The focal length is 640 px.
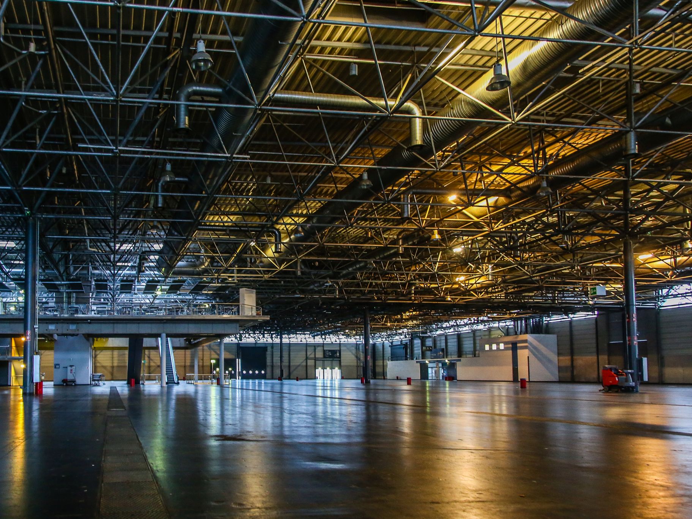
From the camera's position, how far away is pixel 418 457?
9.88m

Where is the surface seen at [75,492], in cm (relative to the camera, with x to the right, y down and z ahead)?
(-304, 261, 707)

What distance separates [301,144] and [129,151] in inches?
280

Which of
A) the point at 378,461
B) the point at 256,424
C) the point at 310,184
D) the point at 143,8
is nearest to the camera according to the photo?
the point at 378,461

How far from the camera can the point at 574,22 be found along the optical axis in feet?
48.8

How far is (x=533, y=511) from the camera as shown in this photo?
6211 millimetres

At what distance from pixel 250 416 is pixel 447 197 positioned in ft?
61.9

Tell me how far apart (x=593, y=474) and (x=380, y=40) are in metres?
14.0

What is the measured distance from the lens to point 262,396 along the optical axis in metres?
33.2

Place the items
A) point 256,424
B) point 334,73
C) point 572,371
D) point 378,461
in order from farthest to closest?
point 572,371, point 334,73, point 256,424, point 378,461

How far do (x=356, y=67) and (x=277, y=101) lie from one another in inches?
101

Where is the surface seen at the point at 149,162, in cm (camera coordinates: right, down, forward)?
(-790, -390, 2540)

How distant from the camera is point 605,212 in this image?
30.3m

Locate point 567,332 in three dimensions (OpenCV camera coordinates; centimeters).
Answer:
(2522, 836, 7286)

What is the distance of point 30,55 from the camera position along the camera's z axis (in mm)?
18889

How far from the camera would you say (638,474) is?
845cm

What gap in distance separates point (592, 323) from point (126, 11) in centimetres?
6235

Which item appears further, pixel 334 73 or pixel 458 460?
pixel 334 73

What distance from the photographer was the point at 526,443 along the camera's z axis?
1189cm

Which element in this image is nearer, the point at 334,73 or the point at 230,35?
the point at 230,35

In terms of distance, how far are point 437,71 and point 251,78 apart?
194 inches

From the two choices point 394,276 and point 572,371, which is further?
point 572,371

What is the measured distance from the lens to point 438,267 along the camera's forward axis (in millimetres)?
50145
